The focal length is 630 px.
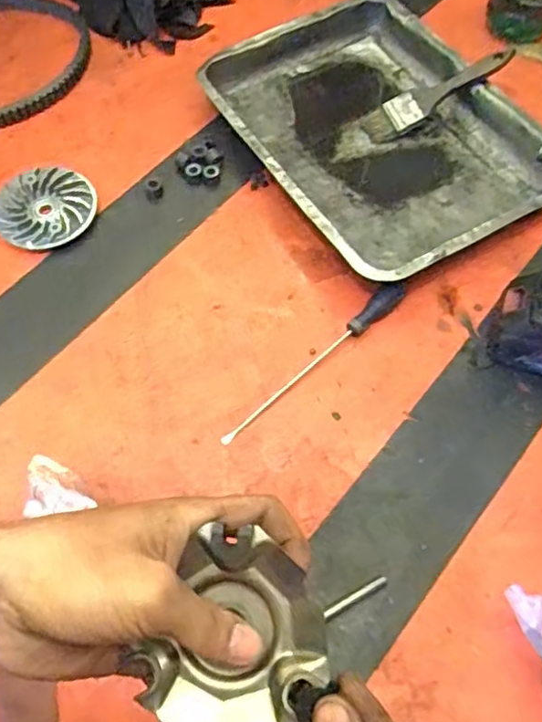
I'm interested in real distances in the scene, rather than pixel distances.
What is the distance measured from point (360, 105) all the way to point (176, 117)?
0.228 meters

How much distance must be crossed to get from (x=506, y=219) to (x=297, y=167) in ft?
0.797

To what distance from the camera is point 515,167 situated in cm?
75.2

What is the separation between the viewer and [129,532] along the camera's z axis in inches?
9.87

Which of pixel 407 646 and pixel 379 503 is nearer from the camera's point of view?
pixel 407 646

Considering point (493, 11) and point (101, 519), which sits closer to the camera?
point (101, 519)

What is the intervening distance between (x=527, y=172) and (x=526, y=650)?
514 mm

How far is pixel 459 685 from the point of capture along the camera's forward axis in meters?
0.498

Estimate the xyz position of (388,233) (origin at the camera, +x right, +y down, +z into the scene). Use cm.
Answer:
(13.0, -14.2, 71.0)

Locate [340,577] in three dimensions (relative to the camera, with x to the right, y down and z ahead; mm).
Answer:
(59, 184, 531)

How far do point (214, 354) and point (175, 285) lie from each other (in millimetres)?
95

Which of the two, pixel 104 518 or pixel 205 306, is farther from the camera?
pixel 205 306

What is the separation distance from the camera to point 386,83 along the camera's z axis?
795 millimetres

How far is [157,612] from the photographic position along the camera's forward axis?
235mm

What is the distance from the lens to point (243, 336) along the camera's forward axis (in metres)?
0.642

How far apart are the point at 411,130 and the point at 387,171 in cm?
6.9

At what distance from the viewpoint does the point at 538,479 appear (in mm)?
579

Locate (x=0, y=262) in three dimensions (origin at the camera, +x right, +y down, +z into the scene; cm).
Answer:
(-29.3, -10.7, 66.9)

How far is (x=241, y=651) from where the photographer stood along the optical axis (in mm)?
263

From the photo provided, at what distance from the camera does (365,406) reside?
605 mm

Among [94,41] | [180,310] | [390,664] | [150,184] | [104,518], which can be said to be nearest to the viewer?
[104,518]

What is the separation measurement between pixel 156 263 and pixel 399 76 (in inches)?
16.39

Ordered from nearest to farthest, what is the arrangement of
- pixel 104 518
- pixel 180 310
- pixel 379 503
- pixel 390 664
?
pixel 104 518 → pixel 390 664 → pixel 379 503 → pixel 180 310
